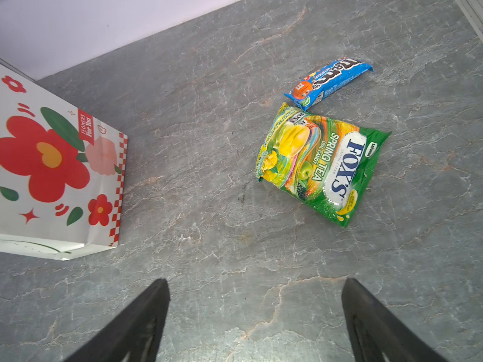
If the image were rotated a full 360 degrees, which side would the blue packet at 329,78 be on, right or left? Right.
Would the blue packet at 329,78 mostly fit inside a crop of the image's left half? No.
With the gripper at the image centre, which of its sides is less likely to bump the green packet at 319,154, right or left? Left.
